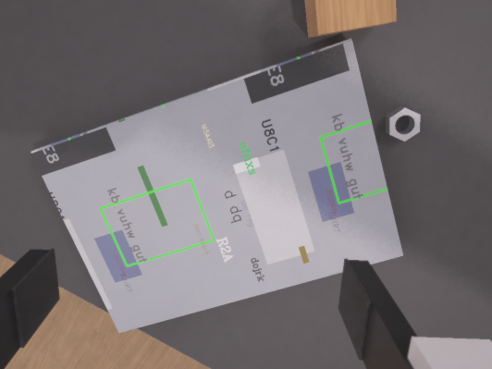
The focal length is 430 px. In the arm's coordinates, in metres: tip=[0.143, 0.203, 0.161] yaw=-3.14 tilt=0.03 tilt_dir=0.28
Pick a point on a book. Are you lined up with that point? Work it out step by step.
Book: pixel (227, 190)
Where the gripper would land: (220, 183)
Error right in the picture ≈ 0.003 m
Error up in the picture ≈ -0.004 m
Picture right, in the arm's axes = (cos(yaw), sin(yaw)) = (cos(-3.14), sin(-3.14)) = (-1.000, -0.002)
Picture up, in the arm's axes = (-sin(yaw), cos(yaw)) = (0.002, -1.000)
Move = error right × picture right + error up × picture up = 0.003 × (-1.000, -0.002) + (-0.004) × (0.002, -1.000) = (-0.003, 0.004) m
New position = tip + move = (0.143, 0.203) + (-0.003, 0.004) = (0.140, 0.207) m
Distance to move = √((-0.003)² + 0.004²) = 0.005 m
Lined up (within 0.02 m)? 0.005 < 0.02, so yes
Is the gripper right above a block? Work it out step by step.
Block: pixel (348, 5)
Where the gripper would land: (220, 183)
Error right in the picture ≈ 0.056 m
Error up in the picture ≈ 0.092 m
Picture right, in the arm's axes = (cos(yaw), sin(yaw)) = (cos(-3.14), sin(-3.14)) = (-1.000, -0.002)
Picture up, in the arm's axes = (-sin(yaw), cos(yaw)) = (0.002, -1.000)
Move = error right × picture right + error up × picture up = 0.056 × (-1.000, -0.002) + 0.092 × (0.002, -1.000) = (-0.056, -0.092) m
New position = tip + move = (0.143, 0.203) + (-0.056, -0.092) = (0.087, 0.111) m
Distance to move = √((-0.056)² + (-0.092)²) = 0.108 m
Lined up (within 0.02 m)? 0.108 ≥ 0.02, so no
